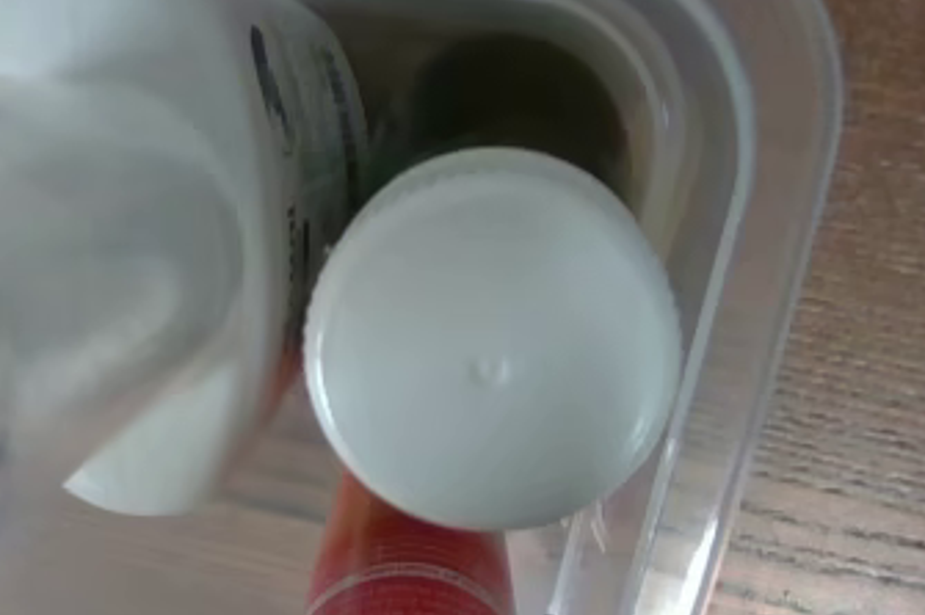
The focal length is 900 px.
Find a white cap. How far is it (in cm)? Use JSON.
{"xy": [495, 337], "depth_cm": 7.4}
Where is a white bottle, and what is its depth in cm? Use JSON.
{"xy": [109, 6], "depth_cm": 8.2}
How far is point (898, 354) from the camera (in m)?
0.175
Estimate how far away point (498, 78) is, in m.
0.174
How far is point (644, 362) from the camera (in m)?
0.073
